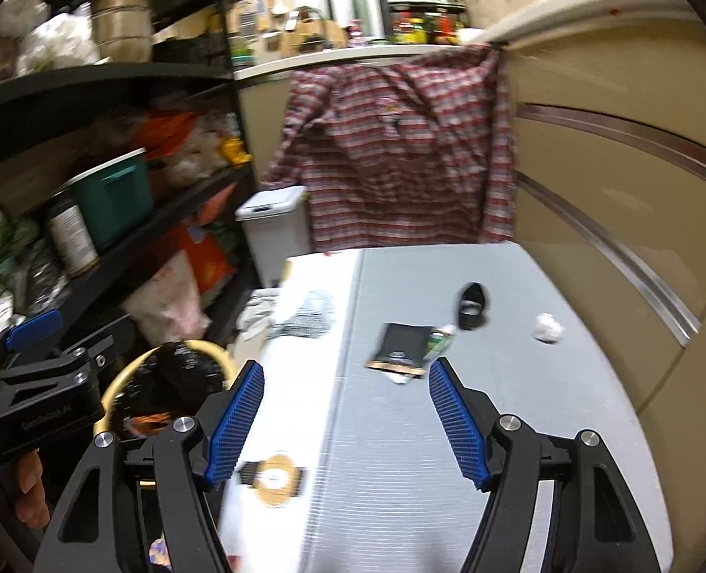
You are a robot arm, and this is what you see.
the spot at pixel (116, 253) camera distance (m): 0.415
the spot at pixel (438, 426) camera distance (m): 0.286
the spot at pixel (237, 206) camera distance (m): 1.075
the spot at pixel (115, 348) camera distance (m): 0.117
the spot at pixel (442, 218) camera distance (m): 0.970
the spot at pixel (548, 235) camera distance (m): 0.508
